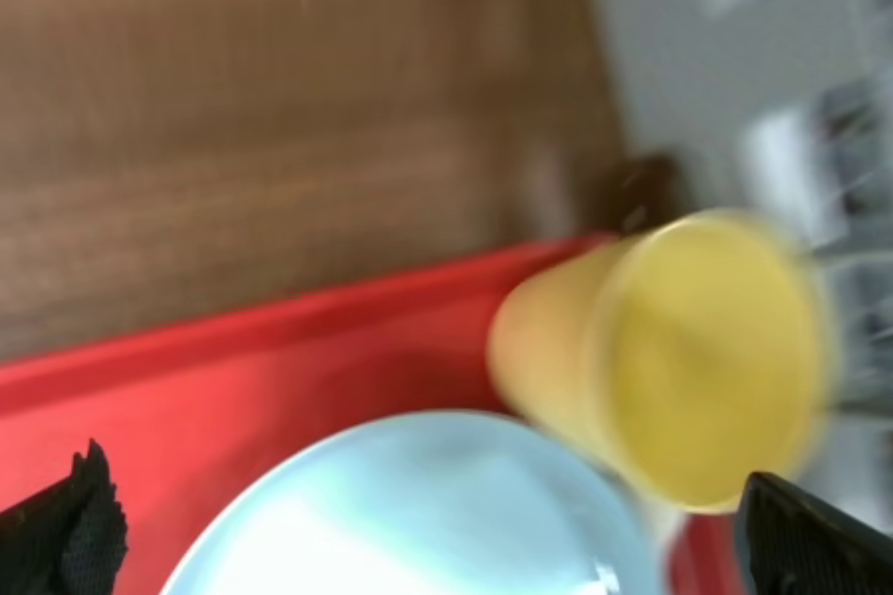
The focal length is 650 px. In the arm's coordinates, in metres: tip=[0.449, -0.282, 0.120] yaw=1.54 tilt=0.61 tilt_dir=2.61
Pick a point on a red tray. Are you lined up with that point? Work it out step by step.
Red tray: pixel (211, 395)
Spot straight below the gripper: (304, 402)
Error right in the image ~ -0.030 m
Error up in the image ~ 0.003 m
Image right, in the arm's axes = (cos(yaw), sin(yaw)) = (cos(1.54), sin(1.54)) = (0.031, 1.000)
Image up, in the arm's axes = (-sin(yaw), cos(yaw)) = (-1.000, 0.031)
Move = error right * image right + error up * image up = -0.030 * (0.031, 1.000) + 0.003 * (-1.000, 0.031) = (-0.004, -0.030) m
New position = tip + move = (0.449, -0.282) + (-0.004, -0.030) = (0.445, -0.312) m
Distance to move = sqrt((-0.004)**2 + (-0.030)**2) = 0.030 m
Lined up (within 0.02 m)? 0.030 >= 0.02, so no
